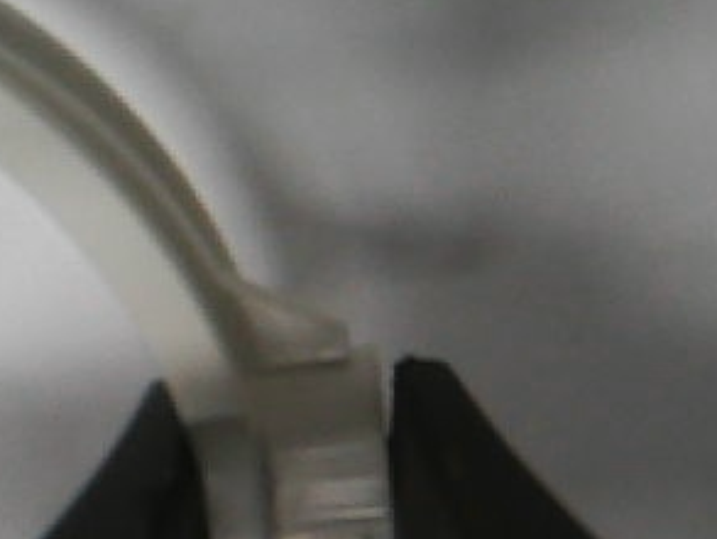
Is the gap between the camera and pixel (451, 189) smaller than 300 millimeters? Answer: yep
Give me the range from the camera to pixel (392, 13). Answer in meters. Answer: roughly 0.137 meters
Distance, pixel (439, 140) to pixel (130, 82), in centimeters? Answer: roughly 3.7 centimeters
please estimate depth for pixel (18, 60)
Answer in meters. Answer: roughly 0.101 meters
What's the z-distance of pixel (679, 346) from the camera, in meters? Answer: roughly 0.150 meters
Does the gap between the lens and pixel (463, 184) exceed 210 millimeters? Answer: nope
